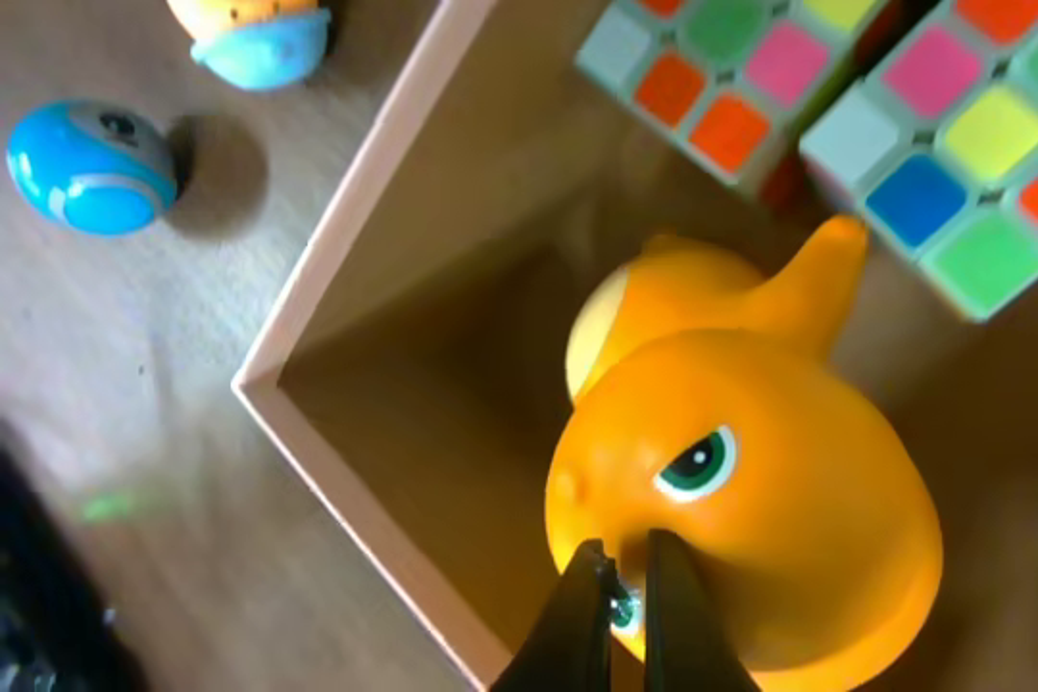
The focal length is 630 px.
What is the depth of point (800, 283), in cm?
13.3
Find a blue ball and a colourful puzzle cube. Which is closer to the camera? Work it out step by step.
Blue ball: at (91, 166), depth ≈ 26.6 cm
Colourful puzzle cube: at (1027, 118), depth ≈ 12.5 cm
Compare the depths: 12.5 < 26.6
Answer: colourful puzzle cube
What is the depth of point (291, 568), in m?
0.30
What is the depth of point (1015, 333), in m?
0.18
